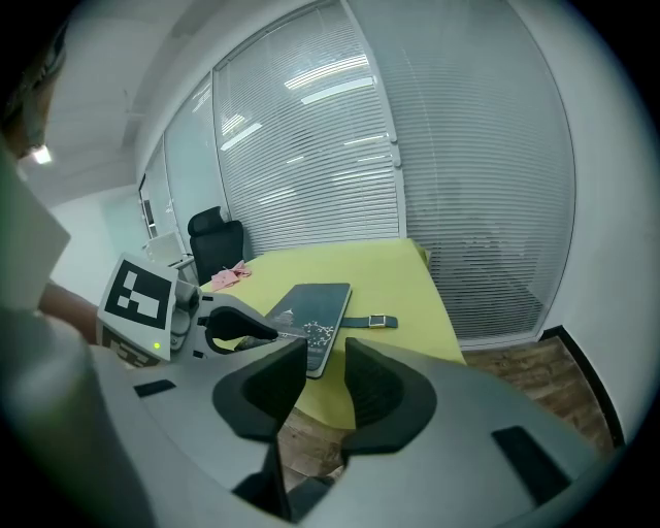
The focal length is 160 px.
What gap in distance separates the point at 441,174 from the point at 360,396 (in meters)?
0.775

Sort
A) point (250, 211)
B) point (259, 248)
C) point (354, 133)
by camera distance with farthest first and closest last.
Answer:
point (259, 248), point (250, 211), point (354, 133)

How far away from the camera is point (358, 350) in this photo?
88mm

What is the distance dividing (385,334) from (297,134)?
881 millimetres

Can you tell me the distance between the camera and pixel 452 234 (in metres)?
0.594

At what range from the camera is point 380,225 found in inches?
26.86

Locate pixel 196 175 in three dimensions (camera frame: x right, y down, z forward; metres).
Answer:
(-1.104, -0.705, 0.957)

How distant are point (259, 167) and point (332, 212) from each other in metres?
0.511

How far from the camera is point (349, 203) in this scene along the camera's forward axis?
0.692m

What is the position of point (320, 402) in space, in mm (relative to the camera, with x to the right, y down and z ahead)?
(-12, 169, 148)

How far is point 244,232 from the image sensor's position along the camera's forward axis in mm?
973

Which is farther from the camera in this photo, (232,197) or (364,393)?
(232,197)

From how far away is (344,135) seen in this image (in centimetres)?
58.1

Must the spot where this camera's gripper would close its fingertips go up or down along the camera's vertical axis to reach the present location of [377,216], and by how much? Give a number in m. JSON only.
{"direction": "up", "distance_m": 0.255}

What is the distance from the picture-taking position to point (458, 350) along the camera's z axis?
0.146m

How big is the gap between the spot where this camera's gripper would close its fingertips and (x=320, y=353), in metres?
0.098

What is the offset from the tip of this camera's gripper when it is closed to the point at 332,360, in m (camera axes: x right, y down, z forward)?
(0.010, 0.078, 0.078)

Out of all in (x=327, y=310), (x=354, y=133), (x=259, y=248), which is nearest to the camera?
(x=327, y=310)

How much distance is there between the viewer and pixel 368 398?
72 millimetres

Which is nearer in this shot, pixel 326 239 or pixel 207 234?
pixel 326 239

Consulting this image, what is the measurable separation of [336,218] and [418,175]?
1.355 feet

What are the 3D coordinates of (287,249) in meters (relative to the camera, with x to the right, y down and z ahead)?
(-0.249, -0.069, 0.886)

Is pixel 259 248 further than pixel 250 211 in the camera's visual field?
Yes

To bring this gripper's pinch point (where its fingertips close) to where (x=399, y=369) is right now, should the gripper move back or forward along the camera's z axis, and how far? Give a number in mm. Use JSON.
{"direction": "back", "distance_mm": 47}

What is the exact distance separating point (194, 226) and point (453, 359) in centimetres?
138.3

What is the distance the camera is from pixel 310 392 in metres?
0.158

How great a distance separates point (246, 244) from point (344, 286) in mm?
923
